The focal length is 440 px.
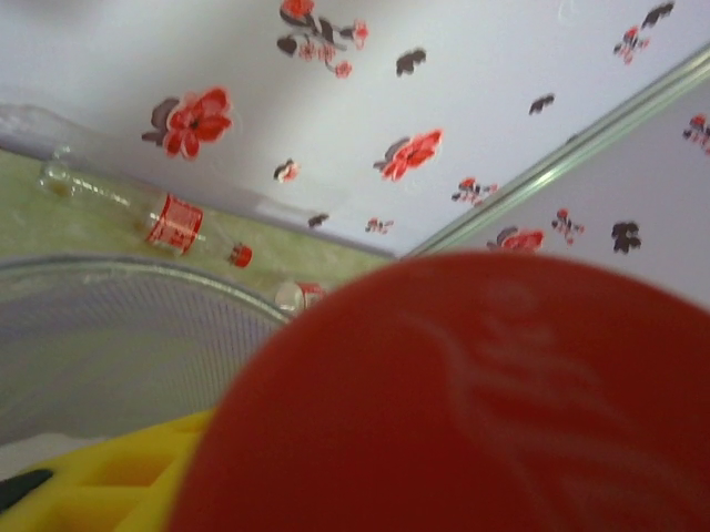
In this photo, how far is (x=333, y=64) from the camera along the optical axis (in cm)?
51.6

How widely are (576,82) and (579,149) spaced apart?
0.514ft

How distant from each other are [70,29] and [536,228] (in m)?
0.780

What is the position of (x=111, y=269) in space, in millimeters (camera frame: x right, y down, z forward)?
(-97, 2, 172)

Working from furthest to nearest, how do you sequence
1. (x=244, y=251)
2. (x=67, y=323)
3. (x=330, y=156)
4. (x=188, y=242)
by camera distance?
(x=330, y=156) → (x=244, y=251) → (x=188, y=242) → (x=67, y=323)

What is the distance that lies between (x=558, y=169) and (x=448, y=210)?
218 mm

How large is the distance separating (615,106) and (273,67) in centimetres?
61.5

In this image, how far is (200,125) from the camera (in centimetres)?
53.1

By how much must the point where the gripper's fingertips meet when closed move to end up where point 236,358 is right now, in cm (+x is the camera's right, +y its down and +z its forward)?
(-6.1, 1.7, 12.6)

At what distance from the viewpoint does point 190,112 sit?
1.673 feet

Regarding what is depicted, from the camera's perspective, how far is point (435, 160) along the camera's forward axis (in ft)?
2.410

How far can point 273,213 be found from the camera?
2.358 feet

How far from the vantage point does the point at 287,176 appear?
2.155 feet

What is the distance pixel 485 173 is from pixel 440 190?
89mm

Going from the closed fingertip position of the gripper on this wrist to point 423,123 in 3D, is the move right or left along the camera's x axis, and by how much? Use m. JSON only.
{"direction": "right", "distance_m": 0.101}

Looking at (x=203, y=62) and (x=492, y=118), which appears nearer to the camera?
(x=203, y=62)

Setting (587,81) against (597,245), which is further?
(597,245)

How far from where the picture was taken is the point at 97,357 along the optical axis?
0.189m

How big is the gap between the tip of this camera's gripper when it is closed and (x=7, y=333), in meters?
0.142

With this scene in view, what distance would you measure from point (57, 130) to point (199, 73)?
16.8cm

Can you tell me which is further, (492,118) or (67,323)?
(492,118)

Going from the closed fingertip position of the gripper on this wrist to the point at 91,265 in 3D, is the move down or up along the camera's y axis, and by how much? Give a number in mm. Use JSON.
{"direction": "up", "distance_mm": 30}

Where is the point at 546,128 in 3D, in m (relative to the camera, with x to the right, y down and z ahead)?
(0.332, -0.239, 0.752)

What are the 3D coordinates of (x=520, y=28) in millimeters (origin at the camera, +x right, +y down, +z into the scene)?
(213, -305, 554)

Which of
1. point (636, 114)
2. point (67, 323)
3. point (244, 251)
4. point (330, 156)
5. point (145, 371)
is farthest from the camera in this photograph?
point (636, 114)

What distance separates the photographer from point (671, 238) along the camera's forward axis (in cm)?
70.5

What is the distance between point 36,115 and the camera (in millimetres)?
454
